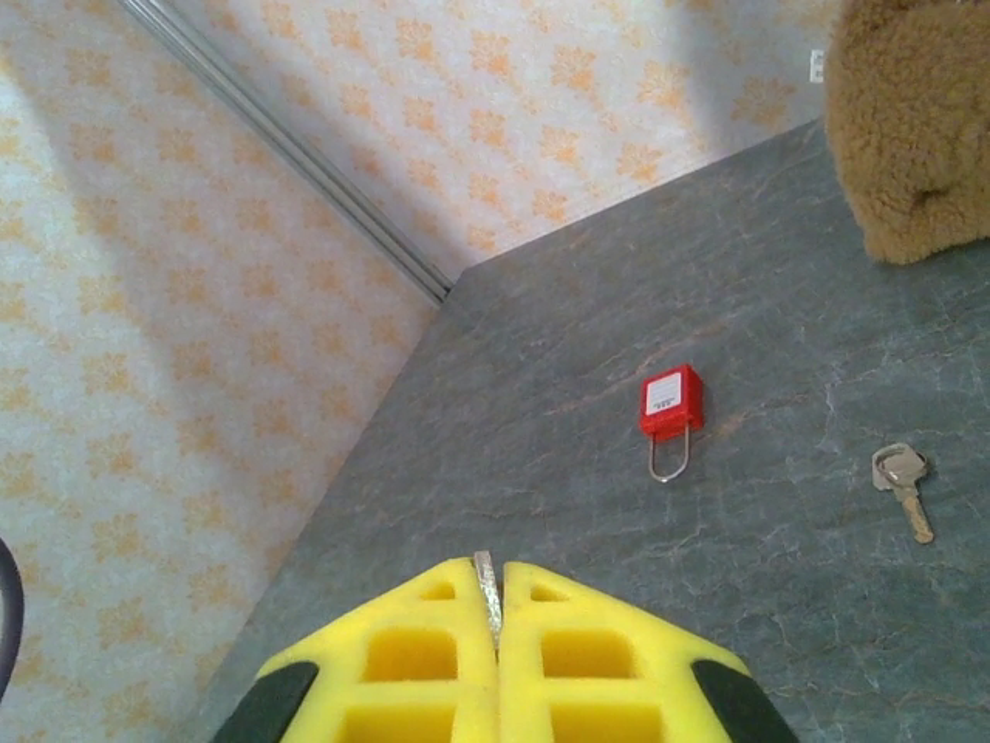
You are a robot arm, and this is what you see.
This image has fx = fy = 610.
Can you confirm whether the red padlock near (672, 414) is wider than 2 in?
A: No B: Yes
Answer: A: No
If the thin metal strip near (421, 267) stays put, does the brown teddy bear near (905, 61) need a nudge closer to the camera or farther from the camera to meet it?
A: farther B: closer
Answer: A: farther
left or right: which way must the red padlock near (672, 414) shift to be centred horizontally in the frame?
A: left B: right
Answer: A: left
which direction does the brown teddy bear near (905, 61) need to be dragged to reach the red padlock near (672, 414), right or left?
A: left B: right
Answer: A: left
